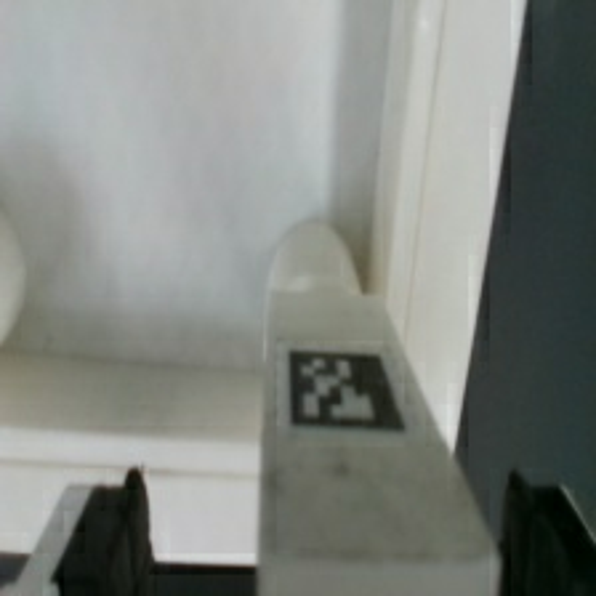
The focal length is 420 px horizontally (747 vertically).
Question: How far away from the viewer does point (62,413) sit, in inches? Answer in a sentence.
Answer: The range from the camera to point (62,413) is 5.3 in.

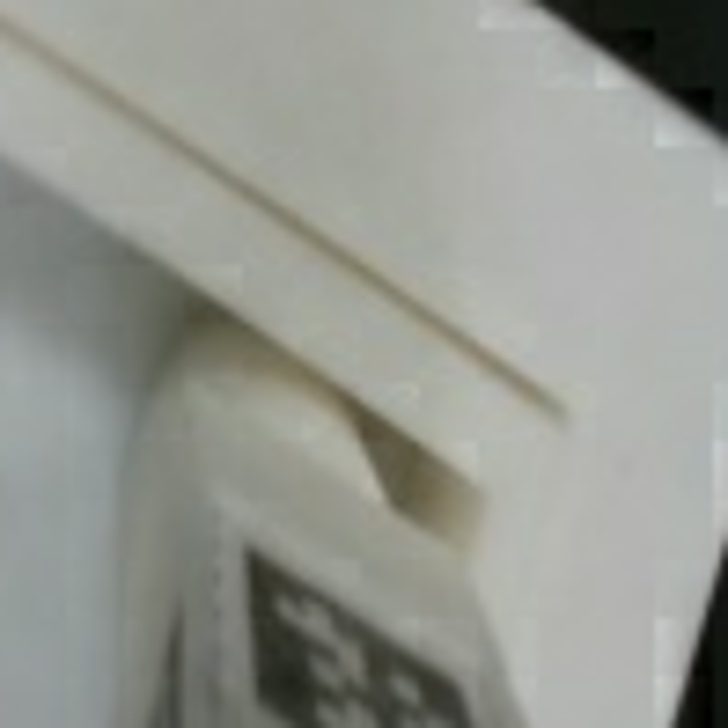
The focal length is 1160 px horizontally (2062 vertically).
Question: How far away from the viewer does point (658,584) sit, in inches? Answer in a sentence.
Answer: The range from the camera to point (658,584) is 5.4 in.

